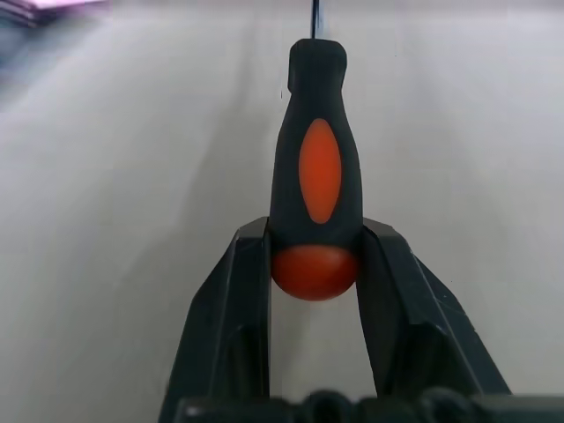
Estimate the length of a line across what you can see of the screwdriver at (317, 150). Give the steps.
Actual span: about 2.2 cm
Endpoints: (276, 150), (356, 150)
Apparent span = 356 - 276 = 80 px
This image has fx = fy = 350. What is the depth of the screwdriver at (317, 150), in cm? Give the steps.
Depth = focal length * actual span / apparent span = 350 * 2.2 / 80 = 9.6 cm
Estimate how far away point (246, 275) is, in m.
0.067
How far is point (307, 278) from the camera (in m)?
0.080
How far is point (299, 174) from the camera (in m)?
0.088
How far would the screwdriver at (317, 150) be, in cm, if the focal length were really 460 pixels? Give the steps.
Depth = focal length * actual span / apparent span = 460 * 2.2 / 80 = 12.7 cm
